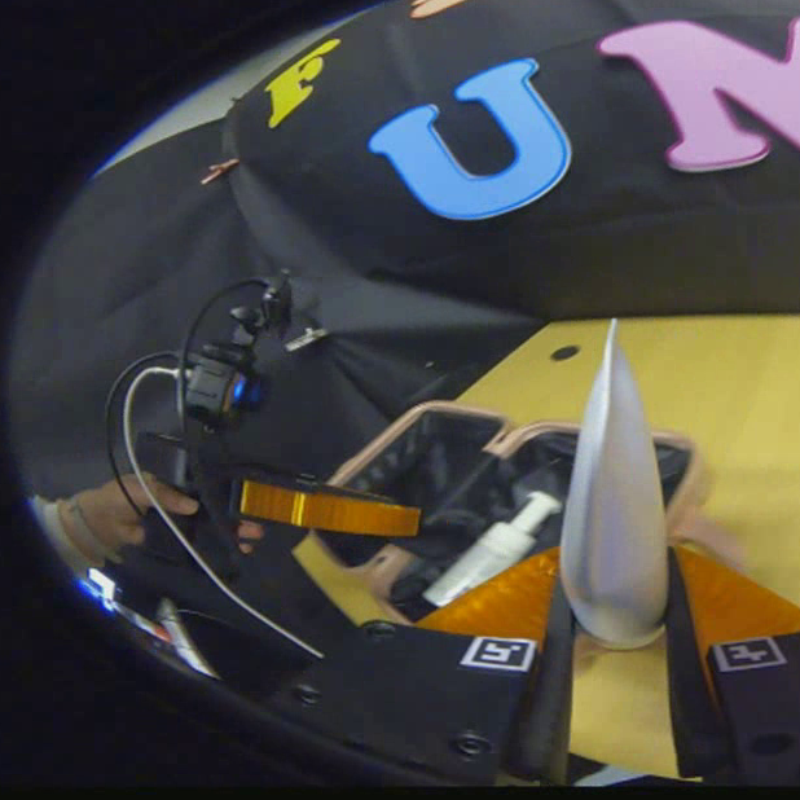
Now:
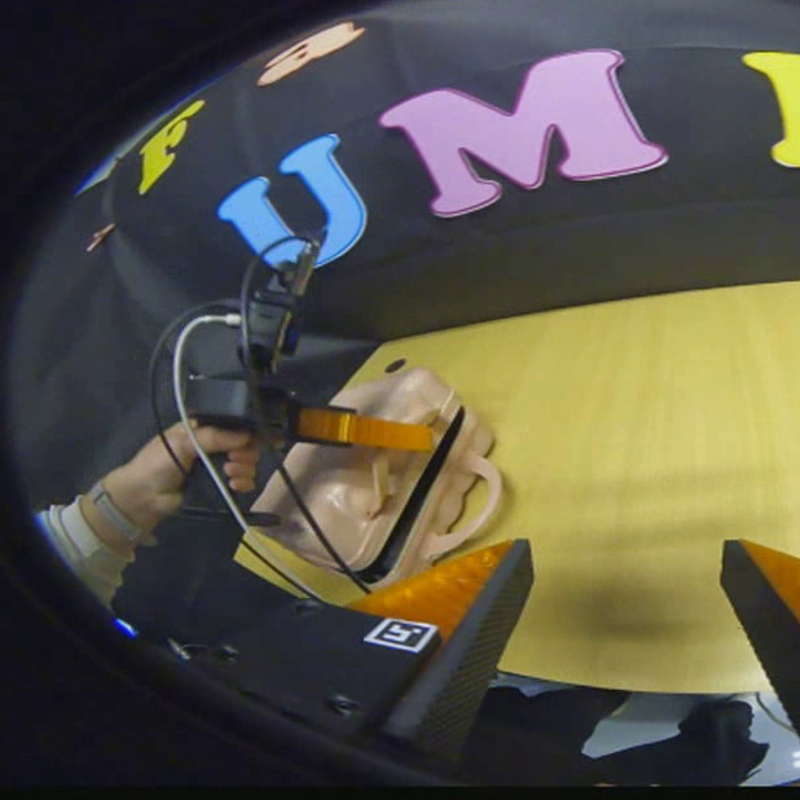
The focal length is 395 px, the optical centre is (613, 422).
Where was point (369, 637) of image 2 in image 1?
on the gripper
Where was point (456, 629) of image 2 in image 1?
on the gripper
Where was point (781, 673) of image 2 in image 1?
on the gripper
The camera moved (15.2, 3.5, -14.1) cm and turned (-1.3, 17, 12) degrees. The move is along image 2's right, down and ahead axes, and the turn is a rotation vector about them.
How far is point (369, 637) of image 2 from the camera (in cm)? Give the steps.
Match in image 1: it moves with the camera, so can't triangulate
Depth ≈ 6.2 cm
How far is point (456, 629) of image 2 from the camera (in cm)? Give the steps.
Match in image 1: it moves with the camera, so can't triangulate
Depth ≈ 8.0 cm
